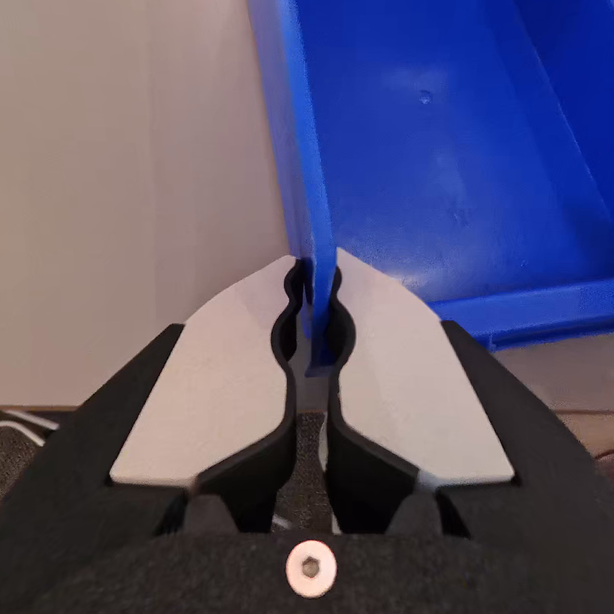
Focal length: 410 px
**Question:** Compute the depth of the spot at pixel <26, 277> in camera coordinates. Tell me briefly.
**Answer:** 17.6 cm.

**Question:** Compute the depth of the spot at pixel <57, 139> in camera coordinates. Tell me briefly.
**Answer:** 19.6 cm.

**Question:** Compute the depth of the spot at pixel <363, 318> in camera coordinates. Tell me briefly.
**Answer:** 9.6 cm.

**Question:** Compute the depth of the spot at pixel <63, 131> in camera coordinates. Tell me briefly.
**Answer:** 19.8 cm.

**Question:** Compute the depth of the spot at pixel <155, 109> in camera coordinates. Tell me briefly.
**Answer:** 20.8 cm.

